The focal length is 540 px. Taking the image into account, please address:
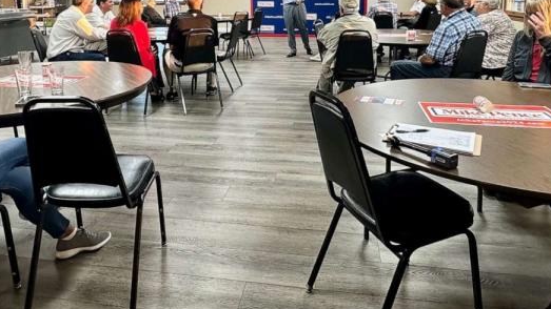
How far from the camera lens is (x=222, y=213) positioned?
305cm

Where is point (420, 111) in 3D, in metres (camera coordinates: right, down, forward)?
(0.59, -0.17, 2.18)

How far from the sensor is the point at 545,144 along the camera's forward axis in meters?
1.75

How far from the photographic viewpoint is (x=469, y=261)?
2.49 meters

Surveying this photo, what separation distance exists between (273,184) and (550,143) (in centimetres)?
199

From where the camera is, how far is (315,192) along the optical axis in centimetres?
336

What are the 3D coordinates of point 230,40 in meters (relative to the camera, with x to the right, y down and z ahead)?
(-0.60, -1.52, 7.17)

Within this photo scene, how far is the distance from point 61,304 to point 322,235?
124 centimetres

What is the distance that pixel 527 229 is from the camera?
9.13 ft

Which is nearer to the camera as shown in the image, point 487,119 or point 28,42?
point 487,119

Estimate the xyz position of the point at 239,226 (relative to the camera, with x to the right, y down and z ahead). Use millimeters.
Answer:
(-187, 381, 2877)

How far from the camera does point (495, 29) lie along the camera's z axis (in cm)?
499

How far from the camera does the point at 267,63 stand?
30.4ft

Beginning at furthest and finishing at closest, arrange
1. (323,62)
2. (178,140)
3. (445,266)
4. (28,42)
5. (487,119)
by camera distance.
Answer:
(28,42), (323,62), (178,140), (445,266), (487,119)

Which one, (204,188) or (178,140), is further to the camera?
(178,140)

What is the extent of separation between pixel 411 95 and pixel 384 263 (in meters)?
0.80

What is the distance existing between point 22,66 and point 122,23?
297 cm

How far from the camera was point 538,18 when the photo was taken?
125 inches

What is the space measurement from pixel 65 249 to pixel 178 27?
149 inches

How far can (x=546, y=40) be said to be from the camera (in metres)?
3.16

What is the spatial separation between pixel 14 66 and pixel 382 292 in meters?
2.60

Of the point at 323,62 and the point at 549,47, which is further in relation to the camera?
the point at 323,62

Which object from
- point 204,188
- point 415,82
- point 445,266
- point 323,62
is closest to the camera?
point 445,266
